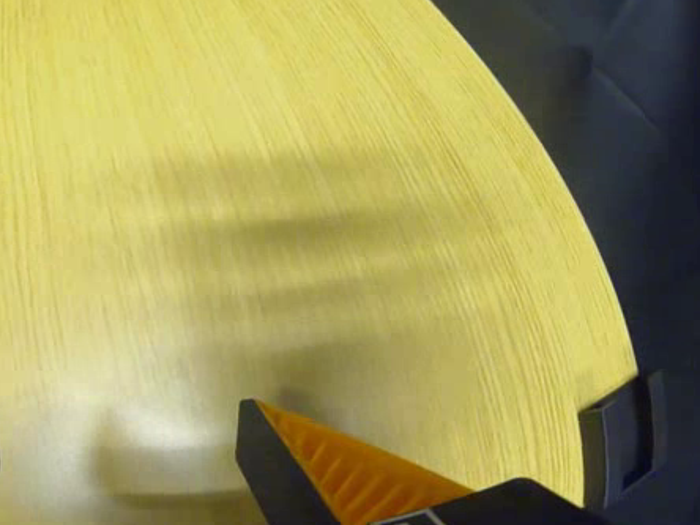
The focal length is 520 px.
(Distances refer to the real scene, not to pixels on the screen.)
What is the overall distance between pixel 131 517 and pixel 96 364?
83mm

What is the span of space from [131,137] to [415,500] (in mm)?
235

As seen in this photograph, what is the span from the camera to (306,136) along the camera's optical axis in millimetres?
264

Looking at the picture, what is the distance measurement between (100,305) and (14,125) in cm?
13.6

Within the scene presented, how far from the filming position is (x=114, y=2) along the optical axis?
0.277m

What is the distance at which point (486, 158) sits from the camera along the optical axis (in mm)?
285

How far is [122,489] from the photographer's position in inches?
7.36

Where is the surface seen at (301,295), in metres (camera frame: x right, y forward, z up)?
(-0.022, 0.234, -0.017)

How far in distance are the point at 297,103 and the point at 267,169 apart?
0.172 ft

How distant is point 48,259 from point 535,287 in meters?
0.251

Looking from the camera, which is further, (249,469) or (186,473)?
(186,473)

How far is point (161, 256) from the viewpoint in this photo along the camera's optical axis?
8.85 inches

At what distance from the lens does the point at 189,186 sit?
240 mm

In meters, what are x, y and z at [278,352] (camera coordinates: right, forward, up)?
(-0.030, 0.223, -0.045)

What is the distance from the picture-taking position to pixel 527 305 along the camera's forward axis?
0.259 meters

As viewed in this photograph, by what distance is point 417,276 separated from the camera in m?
0.250

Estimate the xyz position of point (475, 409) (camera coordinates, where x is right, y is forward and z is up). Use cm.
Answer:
(6.7, 23.5, -7.8)

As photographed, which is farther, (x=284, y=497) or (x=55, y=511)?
(x=55, y=511)

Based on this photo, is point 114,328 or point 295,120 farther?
point 295,120

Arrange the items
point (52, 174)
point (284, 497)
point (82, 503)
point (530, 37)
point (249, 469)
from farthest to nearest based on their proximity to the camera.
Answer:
1. point (530, 37)
2. point (52, 174)
3. point (82, 503)
4. point (249, 469)
5. point (284, 497)

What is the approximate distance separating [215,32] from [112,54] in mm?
68

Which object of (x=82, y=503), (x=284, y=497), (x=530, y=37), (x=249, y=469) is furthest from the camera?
(x=530, y=37)

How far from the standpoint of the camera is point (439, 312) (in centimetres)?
24.7
